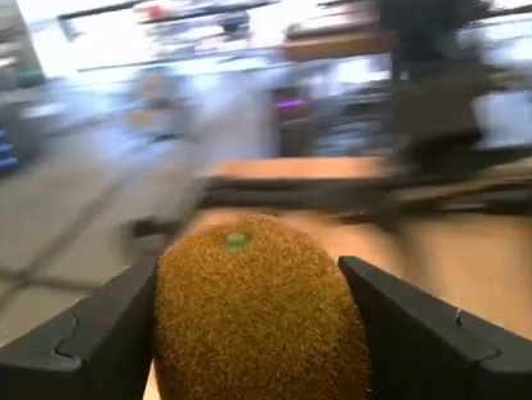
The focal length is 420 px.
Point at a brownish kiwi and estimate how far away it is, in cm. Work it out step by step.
Position in the image: (262, 354)
Edges: (156, 323), (361, 323)
Apparent span = 361 - 156 = 205 px
True span ~ 4.3 cm
Distance = focal length * true span / apparent span = 420 * 4.3 / 205 = 8.8 cm
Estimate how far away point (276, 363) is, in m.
0.080
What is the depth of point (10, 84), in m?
3.780
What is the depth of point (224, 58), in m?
3.963
